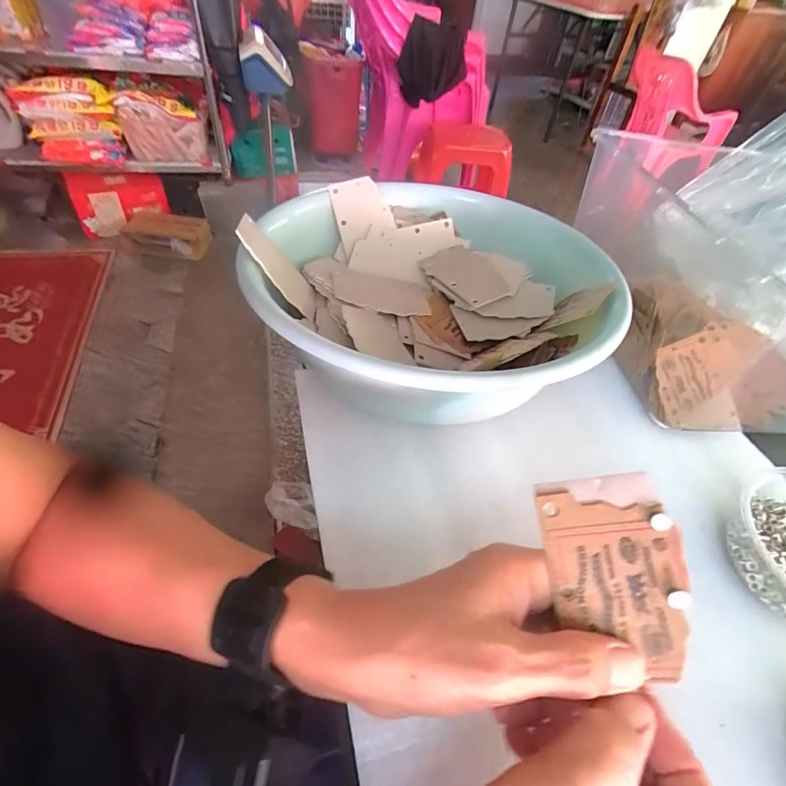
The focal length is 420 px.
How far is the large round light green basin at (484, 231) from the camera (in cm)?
35.8
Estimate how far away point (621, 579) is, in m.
0.183
